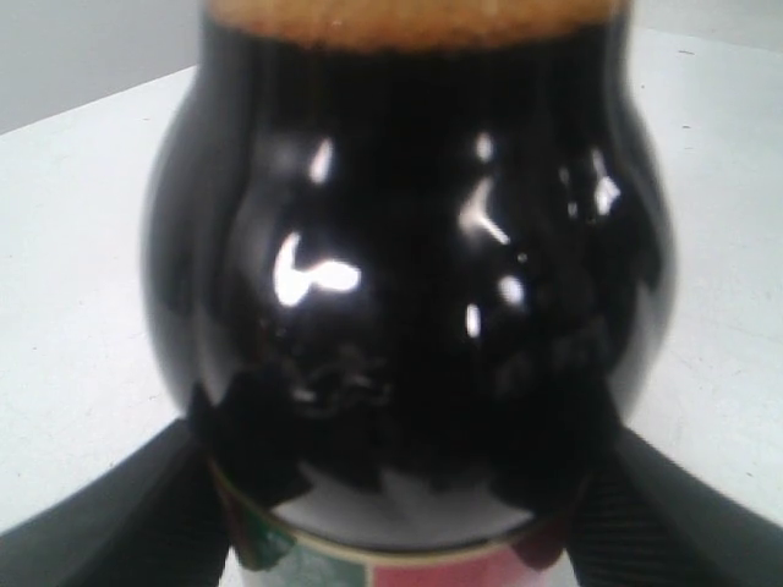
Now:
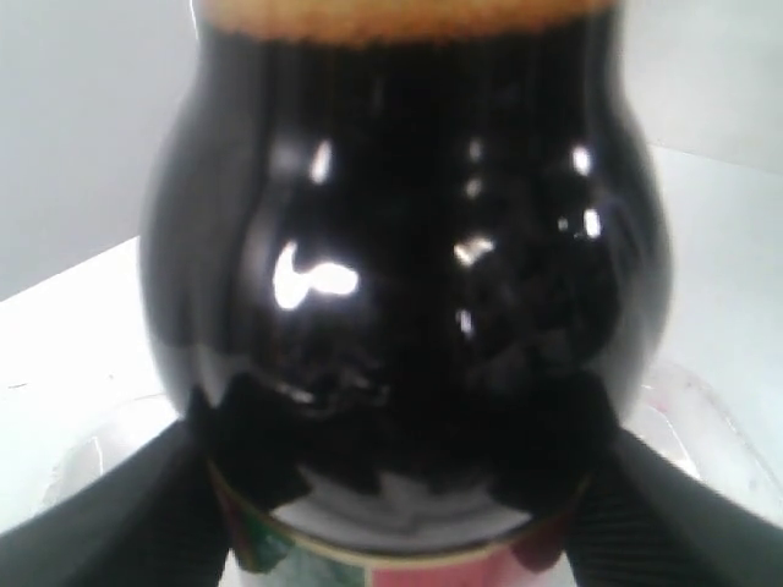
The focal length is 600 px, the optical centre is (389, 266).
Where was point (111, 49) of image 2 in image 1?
out of view
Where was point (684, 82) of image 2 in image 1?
out of view
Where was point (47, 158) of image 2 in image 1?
out of view
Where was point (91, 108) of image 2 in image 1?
out of view
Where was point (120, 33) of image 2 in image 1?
out of view
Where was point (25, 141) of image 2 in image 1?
out of view
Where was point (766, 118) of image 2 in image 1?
out of view
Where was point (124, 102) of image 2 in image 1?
out of view
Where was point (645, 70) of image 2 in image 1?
out of view
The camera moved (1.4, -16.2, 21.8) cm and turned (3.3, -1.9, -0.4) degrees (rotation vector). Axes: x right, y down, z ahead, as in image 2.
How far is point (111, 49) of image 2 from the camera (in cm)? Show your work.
Same point in image 1: out of view, so can't triangulate
Estimated depth ≈ 43.5 cm
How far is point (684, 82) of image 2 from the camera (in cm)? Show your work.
Same point in image 1: out of view, so can't triangulate
Estimated depth ≈ 62.1 cm
